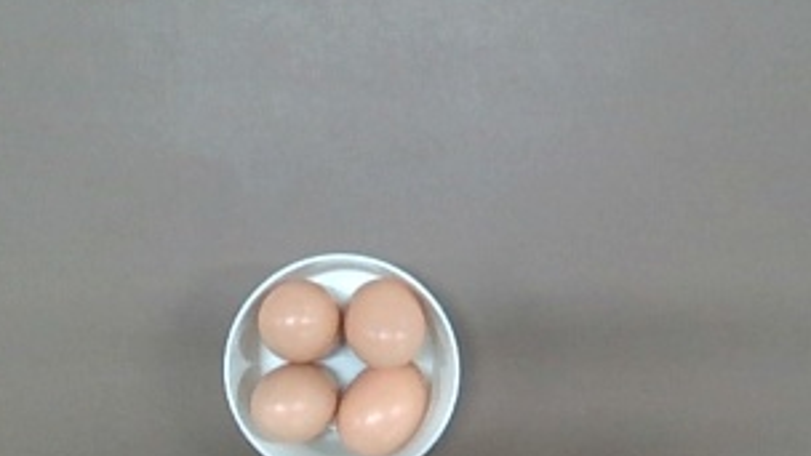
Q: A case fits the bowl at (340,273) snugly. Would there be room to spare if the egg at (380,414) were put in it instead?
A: yes
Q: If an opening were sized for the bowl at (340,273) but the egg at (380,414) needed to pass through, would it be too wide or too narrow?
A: too wide
